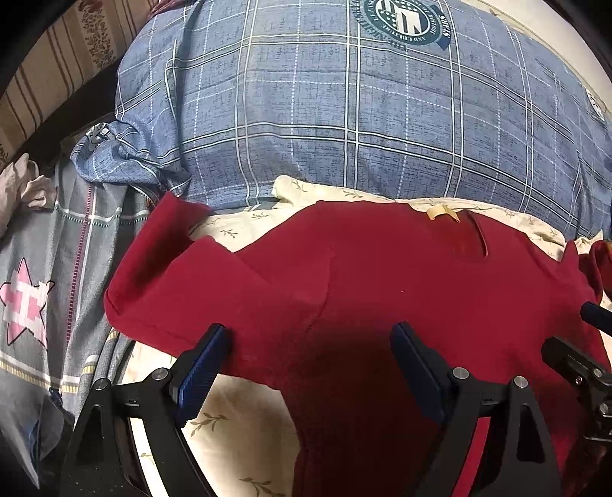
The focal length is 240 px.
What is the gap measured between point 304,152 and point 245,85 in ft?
0.444

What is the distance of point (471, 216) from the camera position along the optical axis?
10.11 inches

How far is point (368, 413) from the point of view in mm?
100

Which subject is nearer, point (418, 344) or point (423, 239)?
point (418, 344)

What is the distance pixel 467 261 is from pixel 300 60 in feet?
1.058

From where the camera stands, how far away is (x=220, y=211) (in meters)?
0.316

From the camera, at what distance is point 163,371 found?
0.069 meters

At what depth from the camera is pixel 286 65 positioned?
0.780 ft

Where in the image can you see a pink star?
(27,306)

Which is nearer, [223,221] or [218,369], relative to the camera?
[218,369]

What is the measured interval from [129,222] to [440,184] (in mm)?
421

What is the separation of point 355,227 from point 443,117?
22.1 centimetres

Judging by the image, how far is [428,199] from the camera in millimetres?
289

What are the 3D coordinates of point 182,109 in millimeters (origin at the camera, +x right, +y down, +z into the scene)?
(-196, -235, 270)

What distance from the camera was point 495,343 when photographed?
0.417 ft

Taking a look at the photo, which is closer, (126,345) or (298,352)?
(298,352)

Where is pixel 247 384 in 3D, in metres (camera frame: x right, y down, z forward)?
(-0.037, 0.075, 0.126)

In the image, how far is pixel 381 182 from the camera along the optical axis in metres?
0.289
